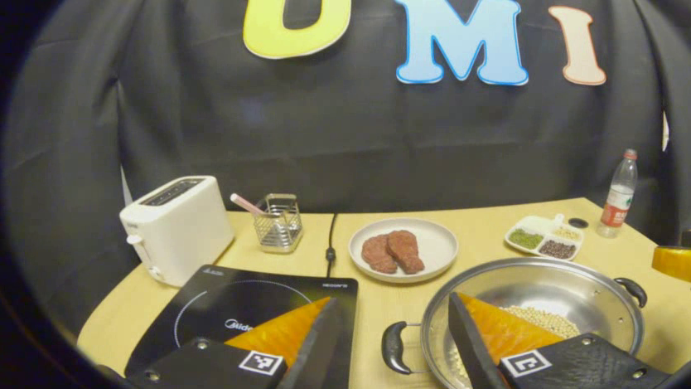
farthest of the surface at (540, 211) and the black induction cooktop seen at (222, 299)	The surface at (540, 211)
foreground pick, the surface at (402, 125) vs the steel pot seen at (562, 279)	The steel pot seen at (562, 279)
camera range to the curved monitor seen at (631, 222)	Not visible
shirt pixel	Not visible
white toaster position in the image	(176, 228)
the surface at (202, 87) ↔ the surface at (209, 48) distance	14.0 centimetres
